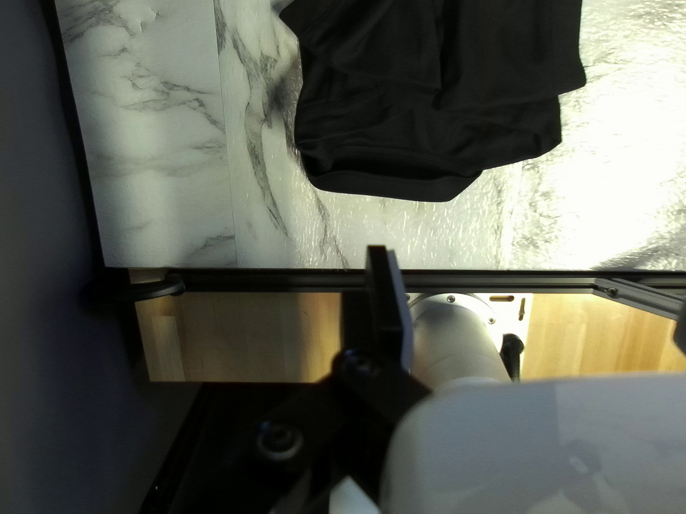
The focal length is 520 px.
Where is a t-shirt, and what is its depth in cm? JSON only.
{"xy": [434, 114], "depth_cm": 50.0}
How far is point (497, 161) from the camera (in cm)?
51.9
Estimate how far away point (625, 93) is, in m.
0.500
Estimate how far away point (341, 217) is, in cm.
56.9
